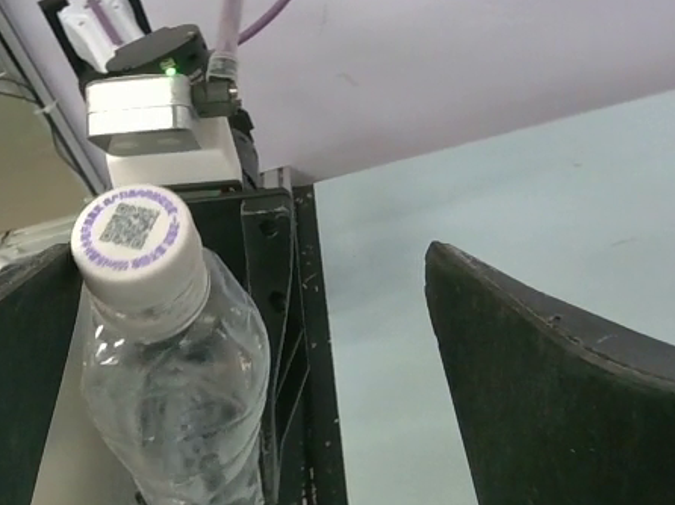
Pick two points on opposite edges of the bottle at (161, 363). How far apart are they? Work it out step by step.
True size ≈ 5.5 cm
Edge pixels: (83, 369), (268, 355)
Size in pixels = √((268 - 83)² + (369 - 355)²) = 186 px
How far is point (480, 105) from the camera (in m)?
0.855
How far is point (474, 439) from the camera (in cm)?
11.6
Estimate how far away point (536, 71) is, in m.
0.824
